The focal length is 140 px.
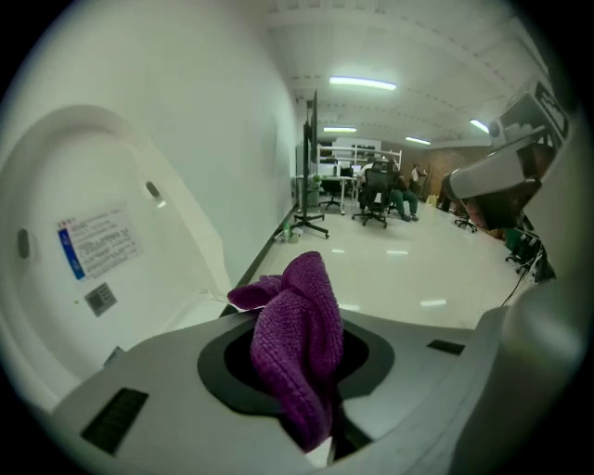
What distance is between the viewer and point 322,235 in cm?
195.1

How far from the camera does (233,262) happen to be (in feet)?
2.762

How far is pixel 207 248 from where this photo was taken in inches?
13.39

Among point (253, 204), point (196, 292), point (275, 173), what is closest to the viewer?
point (196, 292)

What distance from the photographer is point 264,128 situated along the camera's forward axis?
1.216 metres

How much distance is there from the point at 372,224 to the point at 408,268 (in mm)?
1230

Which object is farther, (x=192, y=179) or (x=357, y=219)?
(x=357, y=219)

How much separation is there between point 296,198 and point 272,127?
1.805m

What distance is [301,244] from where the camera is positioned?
1709mm

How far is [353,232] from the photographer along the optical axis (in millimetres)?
2030

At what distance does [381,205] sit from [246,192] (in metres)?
2.018

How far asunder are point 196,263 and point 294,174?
301.0 cm

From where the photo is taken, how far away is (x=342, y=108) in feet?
10.104

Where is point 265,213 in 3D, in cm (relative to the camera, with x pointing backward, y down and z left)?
(-143.5, -23.1, 32.7)

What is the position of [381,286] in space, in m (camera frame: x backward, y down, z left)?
(-1.032, 0.422, -0.708)

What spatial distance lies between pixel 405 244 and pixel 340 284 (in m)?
1.291

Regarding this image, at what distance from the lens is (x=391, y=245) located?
5.394 ft

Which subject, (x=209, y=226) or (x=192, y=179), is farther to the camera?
(x=192, y=179)

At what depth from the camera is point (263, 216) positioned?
4.448 ft

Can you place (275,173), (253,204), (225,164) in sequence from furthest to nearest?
(275,173) > (253,204) > (225,164)

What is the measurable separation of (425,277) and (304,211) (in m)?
1.771

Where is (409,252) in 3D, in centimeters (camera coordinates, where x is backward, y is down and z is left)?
(-145.9, 21.1, -139.4)

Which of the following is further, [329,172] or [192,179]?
[329,172]
